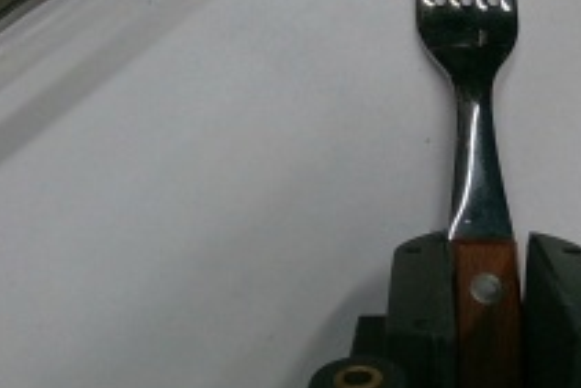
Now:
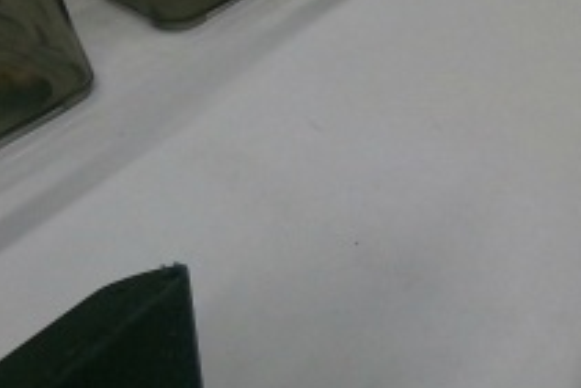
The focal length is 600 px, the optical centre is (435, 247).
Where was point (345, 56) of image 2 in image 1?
out of view
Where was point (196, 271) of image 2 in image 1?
[243, 171]
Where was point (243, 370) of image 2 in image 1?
[299, 291]
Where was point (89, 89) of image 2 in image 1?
out of view
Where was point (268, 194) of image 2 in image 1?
[323, 76]
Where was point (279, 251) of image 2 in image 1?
[337, 149]
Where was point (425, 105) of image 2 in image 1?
out of view
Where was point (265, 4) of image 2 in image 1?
out of view
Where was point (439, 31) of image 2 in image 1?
out of view
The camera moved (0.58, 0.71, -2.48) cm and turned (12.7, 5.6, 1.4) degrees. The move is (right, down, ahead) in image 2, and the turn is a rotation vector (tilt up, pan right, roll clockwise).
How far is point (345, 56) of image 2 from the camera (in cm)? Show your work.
In image 1: out of view, so can't triangulate
Depth by eye ≈ 20.5 cm
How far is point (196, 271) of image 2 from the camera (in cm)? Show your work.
In image 1: (243, 171)
Lens distortion: small
Corrected for the turn = (243, 171) rotated by (-12.7, -5.6, -1.4) degrees = (176, 310)
Parallax in y = 310 - 271 = 39 px
Pixels from centre = 310 - 247 = 63 px
Depth = (focal length · move down - pixels from centre · move ahead) / parallax = (600 · 0.71 - 63 · (-2.48)) / 39 = (426 - (-156.24)) / 39 = 582.24 / 39 = 14.9 cm
